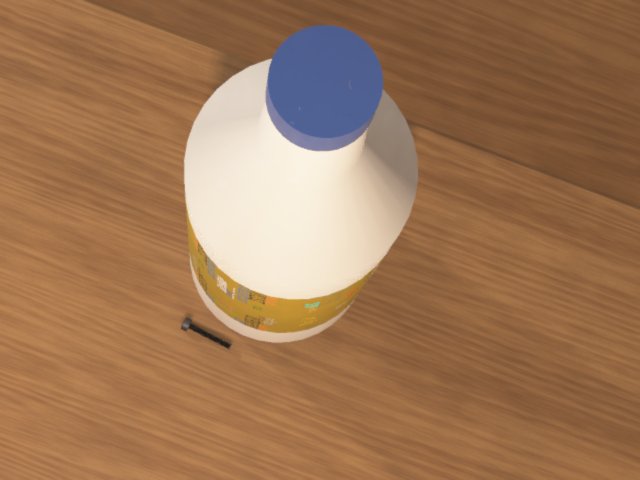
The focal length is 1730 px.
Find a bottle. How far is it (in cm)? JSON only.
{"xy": [296, 186], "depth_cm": 50.6}
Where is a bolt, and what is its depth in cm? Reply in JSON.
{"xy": [202, 332], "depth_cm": 73.1}
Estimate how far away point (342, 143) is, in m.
0.454
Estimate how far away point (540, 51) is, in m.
1.726
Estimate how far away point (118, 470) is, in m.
0.723
